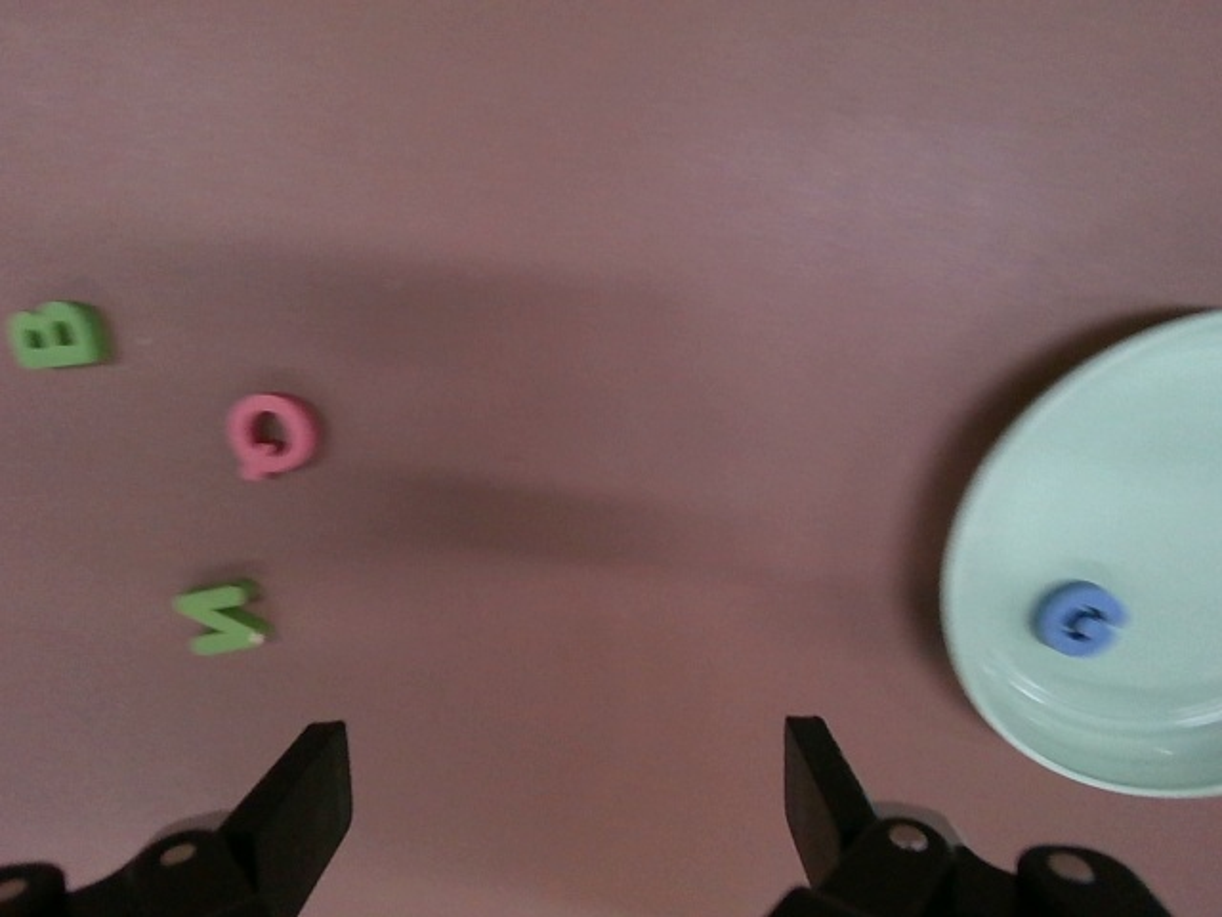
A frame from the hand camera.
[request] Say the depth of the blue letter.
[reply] Around 29.8 cm
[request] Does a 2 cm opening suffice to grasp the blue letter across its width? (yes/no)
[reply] No
